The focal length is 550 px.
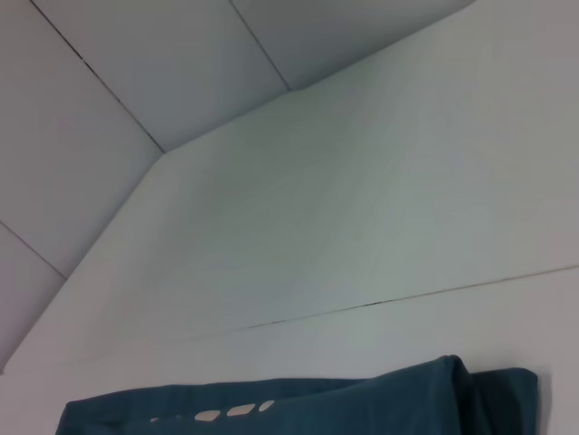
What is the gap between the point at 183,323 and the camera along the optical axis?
2.140 feet

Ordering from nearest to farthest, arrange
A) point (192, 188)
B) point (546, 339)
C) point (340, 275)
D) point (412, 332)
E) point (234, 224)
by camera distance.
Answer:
1. point (546, 339)
2. point (412, 332)
3. point (340, 275)
4. point (234, 224)
5. point (192, 188)

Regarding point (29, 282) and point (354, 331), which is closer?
point (354, 331)

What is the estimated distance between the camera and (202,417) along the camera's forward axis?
1.641ft

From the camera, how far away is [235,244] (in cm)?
72.3

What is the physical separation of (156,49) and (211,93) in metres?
0.134

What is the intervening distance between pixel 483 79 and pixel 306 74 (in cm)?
43.1

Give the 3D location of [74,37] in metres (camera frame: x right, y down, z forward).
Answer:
(-0.448, -0.372, 1.129)

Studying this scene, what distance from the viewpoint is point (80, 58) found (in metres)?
1.167

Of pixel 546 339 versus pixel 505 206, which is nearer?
pixel 546 339

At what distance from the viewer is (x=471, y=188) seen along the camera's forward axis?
0.517 meters

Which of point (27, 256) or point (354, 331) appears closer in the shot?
point (354, 331)

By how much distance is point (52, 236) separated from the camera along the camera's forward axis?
3.436 feet

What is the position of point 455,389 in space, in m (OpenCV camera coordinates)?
(0.103, 0.108, 0.354)

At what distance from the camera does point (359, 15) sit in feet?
2.978

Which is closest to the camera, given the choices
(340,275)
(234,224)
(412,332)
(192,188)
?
(412,332)

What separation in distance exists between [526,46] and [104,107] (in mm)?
877

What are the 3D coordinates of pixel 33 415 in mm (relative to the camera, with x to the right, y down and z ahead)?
(-334, 250, 708)

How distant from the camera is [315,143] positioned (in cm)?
81.3

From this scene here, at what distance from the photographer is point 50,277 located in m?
1.029

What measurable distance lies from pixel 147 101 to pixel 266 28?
1.166ft

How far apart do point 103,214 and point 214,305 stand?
0.605 metres

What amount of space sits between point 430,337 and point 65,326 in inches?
25.56
